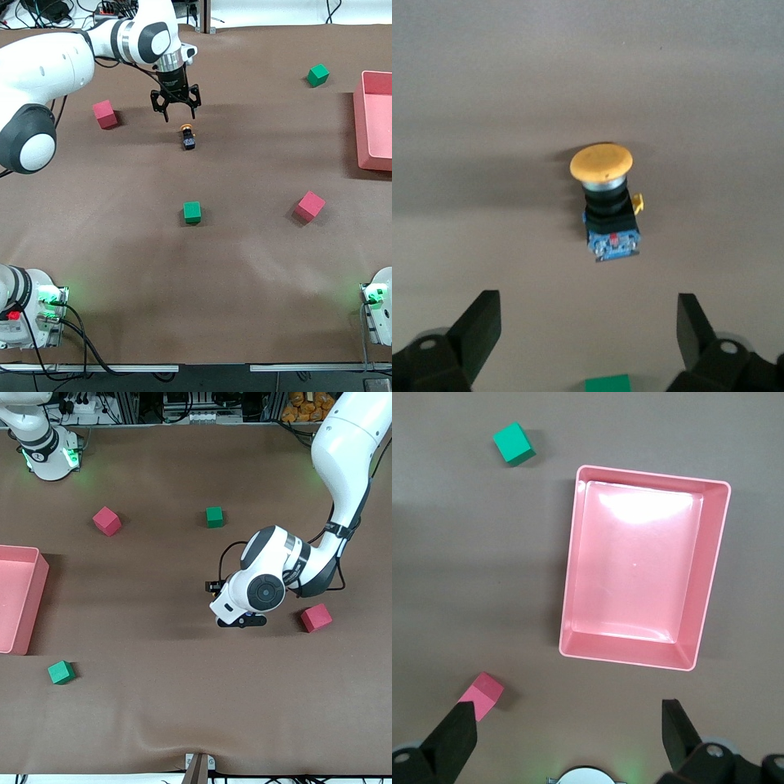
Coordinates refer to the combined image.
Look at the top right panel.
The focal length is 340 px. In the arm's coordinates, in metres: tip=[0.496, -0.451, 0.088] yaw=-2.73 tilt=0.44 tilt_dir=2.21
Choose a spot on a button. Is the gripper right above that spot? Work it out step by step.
Button: pixel (608, 202)
Where the gripper would land: (581, 219)
Error right in the picture: about 0.018 m
Error up in the picture: about 0.019 m
Picture right, in the arm's axes = (cos(yaw), sin(yaw)) = (cos(-2.73), sin(-2.73)) = (-0.916, -0.400)
Picture up, in the arm's axes = (-sin(yaw), cos(yaw)) = (0.400, -0.916)
Move = error right * picture right + error up * picture up = 0.018 * (-0.916, -0.400) + 0.019 * (0.400, -0.916) = (-0.009, -0.025) m
Goal = tip + move = (0.496, -0.451) + (-0.009, -0.025) = (0.487, -0.476) m
Length of the move = sqrt((-0.009)^2 + (-0.025)^2) = 0.027 m
Lined up (within 0.02 m)? 0.027 >= 0.02, so no
